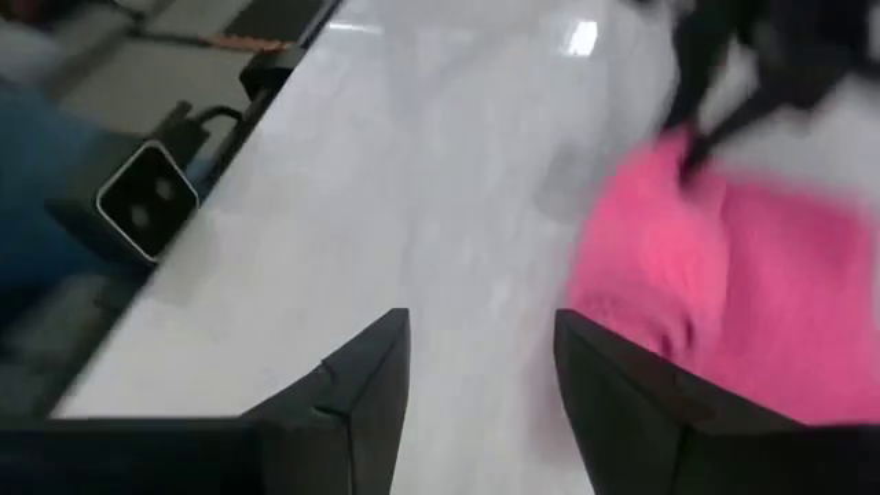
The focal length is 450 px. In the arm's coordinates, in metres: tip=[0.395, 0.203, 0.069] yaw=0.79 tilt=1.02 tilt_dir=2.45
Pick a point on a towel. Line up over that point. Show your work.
Towel: at (729, 261)
Where the gripper would land: (499, 419)
Error right in the picture: about 0.109 m
Error up in the picture: about 0.067 m
Picture right, in the arm's axes = (cos(yaw), sin(yaw)) = (cos(0.79), sin(0.79)) = (0.704, 0.710)
Picture up, in the arm's axes = (-sin(yaw), cos(yaw)) = (-0.710, 0.704)
Move = error right * picture right + error up * picture up = 0.109 * (0.704, 0.710) + 0.067 * (-0.710, 0.704) = (0.029, 0.125) m
Goal = tip + move = (0.395, 0.203) + (0.029, 0.125) = (0.424, 0.328) m
Length of the move = sqrt(0.029^2 + 0.125^2) = 0.128 m
Already lined up (within 0.02 m)? 0.128 >= 0.02, so no
